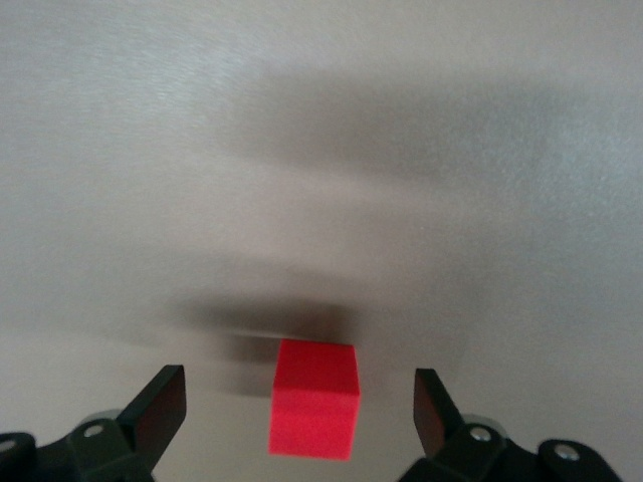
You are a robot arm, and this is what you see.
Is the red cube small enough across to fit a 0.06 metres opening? Yes
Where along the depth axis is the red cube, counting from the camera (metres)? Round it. 0.15 metres
